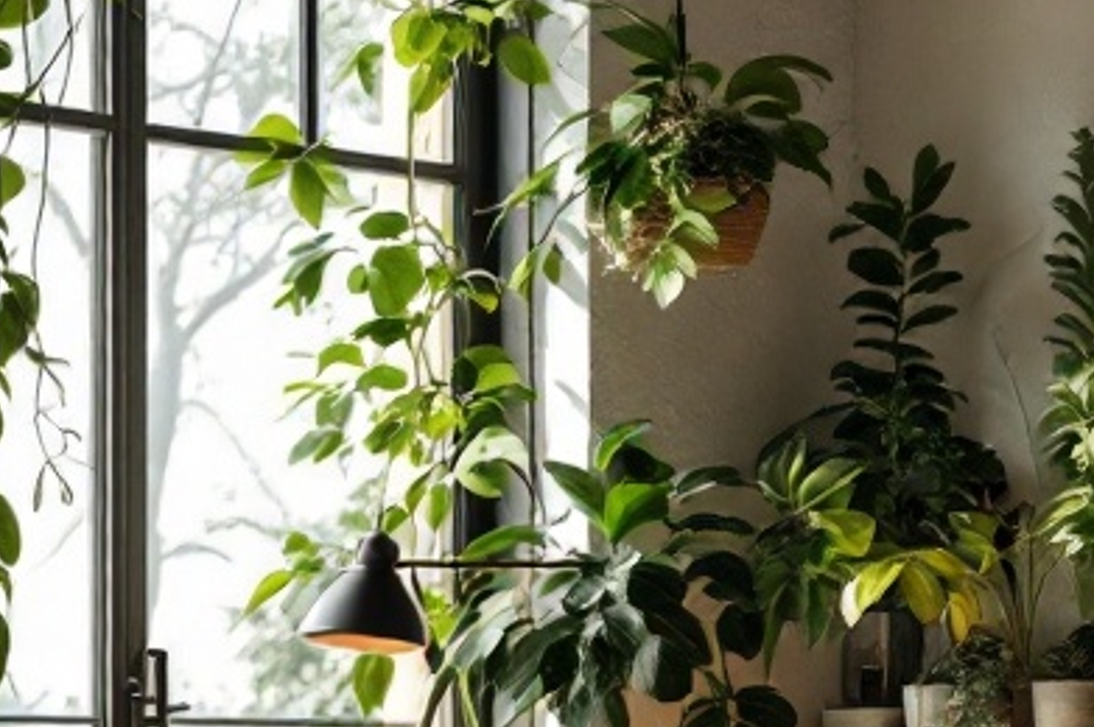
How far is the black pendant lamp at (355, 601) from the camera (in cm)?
592.6
